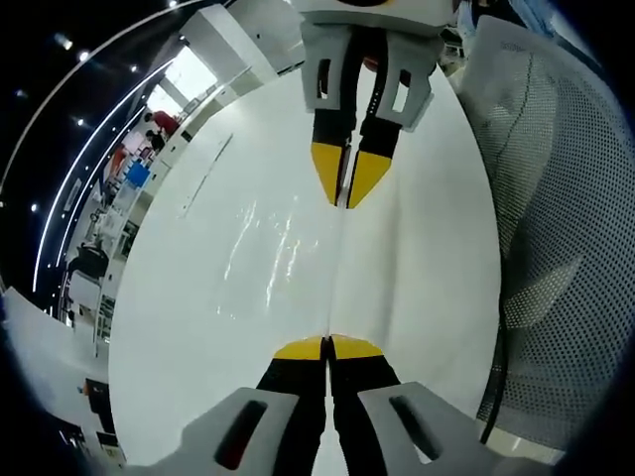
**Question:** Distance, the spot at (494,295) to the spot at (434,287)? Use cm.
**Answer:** Approximately 6 centimetres.

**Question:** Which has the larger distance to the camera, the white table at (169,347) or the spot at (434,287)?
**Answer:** The white table at (169,347).

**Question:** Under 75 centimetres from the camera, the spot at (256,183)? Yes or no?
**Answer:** Yes.

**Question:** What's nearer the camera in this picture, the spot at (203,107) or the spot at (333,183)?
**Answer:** The spot at (333,183).

